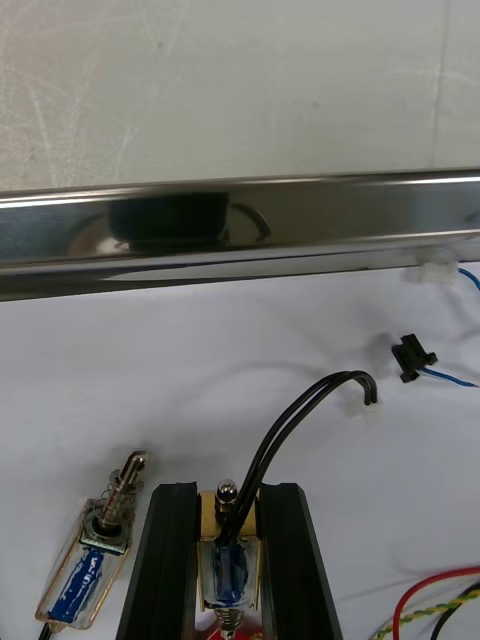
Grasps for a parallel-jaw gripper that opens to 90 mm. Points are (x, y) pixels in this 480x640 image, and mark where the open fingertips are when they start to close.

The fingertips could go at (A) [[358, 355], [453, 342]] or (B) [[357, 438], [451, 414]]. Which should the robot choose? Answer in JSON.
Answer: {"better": "A", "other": "misses"}

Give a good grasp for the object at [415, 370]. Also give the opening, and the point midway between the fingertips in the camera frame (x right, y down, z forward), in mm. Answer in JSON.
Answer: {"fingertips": [[360, 361], [451, 347]], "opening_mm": 29, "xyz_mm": [51, 13, 114]}

